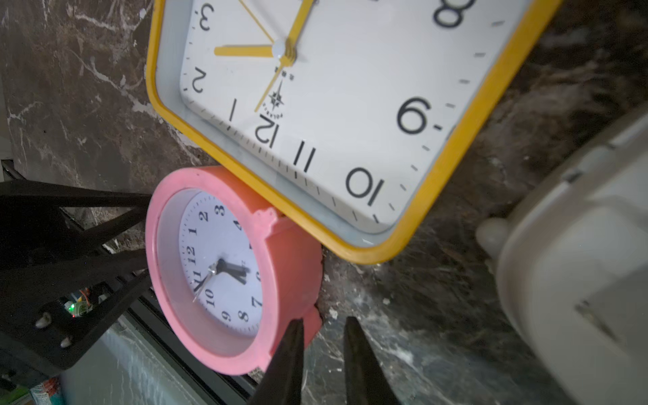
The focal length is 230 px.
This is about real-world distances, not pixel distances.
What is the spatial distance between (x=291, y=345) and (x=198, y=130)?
9.5cm

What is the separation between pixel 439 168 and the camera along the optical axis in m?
0.061

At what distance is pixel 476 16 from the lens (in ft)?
0.204

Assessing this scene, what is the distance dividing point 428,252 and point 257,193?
0.081 meters

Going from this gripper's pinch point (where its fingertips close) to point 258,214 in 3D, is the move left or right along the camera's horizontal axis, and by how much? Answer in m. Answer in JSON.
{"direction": "left", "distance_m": 0.027}

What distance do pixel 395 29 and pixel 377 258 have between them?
0.223 ft

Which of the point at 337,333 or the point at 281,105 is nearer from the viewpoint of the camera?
the point at 281,105

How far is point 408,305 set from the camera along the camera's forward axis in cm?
11.0

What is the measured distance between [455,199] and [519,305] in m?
0.043

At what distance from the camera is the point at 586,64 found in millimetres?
72

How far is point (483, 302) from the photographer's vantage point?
0.312ft

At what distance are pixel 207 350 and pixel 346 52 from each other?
0.156 m

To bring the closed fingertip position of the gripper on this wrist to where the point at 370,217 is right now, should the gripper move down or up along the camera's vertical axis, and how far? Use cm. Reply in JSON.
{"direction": "up", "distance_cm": 4.5}

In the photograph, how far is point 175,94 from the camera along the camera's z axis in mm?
119

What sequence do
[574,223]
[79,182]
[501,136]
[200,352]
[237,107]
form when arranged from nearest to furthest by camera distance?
1. [574,223]
2. [501,136]
3. [237,107]
4. [200,352]
5. [79,182]

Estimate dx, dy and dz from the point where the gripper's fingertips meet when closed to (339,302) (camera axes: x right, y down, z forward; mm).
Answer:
(9, 3, 33)

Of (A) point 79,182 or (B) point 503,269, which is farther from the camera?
(A) point 79,182

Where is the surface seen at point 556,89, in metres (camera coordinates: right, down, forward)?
(0.079, -0.035, 0.076)

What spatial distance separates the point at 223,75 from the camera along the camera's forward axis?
0.354ft

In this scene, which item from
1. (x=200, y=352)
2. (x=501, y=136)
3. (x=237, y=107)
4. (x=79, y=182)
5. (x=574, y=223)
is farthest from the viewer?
(x=79, y=182)

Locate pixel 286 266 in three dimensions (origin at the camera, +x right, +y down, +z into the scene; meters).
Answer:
(-0.016, 0.028, 0.103)

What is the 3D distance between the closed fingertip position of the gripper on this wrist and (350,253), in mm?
41

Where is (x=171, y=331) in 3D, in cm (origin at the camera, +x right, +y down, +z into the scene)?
(-14.6, 11.8, 21.9)

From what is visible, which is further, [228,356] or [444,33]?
[228,356]

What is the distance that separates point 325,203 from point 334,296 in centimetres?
6.3

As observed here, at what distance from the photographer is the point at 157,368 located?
235 millimetres

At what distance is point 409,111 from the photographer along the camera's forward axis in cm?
7.3
